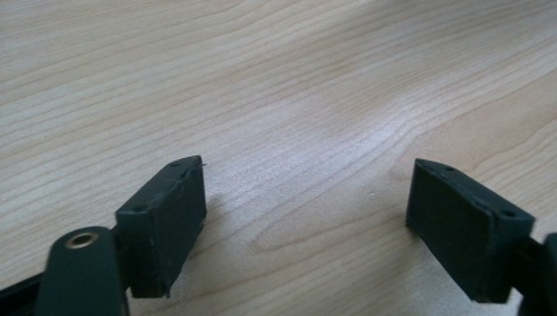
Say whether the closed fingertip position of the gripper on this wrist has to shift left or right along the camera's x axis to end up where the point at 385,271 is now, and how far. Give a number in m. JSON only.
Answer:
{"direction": "right", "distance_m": 0.027}

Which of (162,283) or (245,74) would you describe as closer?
(162,283)

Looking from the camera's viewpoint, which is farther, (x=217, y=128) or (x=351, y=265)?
(x=217, y=128)

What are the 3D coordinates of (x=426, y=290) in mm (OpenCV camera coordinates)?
(49, 43, 93)

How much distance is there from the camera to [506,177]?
11.3cm

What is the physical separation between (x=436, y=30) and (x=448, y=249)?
0.13 metres

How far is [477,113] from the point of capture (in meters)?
0.13

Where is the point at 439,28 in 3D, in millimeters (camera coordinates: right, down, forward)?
(88, -71, 155)

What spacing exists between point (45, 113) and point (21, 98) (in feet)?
0.05

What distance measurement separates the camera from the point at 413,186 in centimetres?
8.8

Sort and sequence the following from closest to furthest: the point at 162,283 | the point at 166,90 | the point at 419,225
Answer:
1. the point at 162,283
2. the point at 419,225
3. the point at 166,90

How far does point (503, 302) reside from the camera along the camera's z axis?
0.210ft

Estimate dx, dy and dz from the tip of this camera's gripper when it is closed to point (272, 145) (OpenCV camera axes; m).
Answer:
(-0.012, -0.013, 0.005)

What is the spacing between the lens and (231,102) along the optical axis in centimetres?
12.9

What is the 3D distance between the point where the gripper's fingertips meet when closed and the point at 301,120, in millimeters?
27

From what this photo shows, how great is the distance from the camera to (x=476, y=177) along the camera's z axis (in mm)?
112

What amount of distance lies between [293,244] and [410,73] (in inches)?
3.96

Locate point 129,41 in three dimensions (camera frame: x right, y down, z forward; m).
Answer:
(-0.078, -0.061, 0.147)

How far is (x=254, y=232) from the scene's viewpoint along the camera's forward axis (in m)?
0.10

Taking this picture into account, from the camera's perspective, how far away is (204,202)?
0.323 ft

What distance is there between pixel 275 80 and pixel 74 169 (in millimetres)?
92

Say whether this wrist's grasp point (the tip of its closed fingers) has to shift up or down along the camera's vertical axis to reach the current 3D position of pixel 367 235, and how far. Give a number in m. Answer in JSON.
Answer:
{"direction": "down", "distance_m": 0.020}

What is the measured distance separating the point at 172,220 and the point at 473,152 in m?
0.12

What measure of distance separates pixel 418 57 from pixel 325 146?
74 millimetres

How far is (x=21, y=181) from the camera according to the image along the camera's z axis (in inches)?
4.33

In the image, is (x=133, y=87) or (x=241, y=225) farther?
(x=133, y=87)

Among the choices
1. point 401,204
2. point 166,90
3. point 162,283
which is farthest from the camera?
point 166,90
